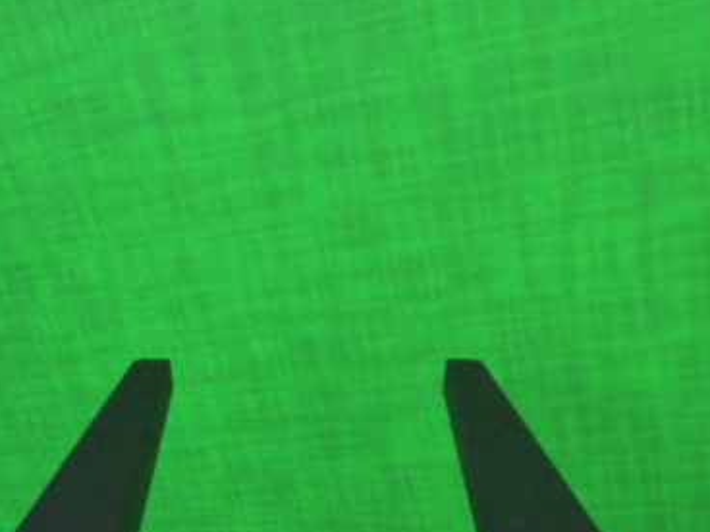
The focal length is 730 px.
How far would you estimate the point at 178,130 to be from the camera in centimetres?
15.5

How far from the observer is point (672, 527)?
0.552ft

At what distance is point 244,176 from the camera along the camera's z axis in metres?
0.16

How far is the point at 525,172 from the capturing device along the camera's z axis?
5.76 inches

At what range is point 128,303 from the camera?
172 millimetres

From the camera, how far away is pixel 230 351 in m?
0.17

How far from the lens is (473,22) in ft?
0.45

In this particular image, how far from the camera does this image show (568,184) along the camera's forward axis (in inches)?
5.74
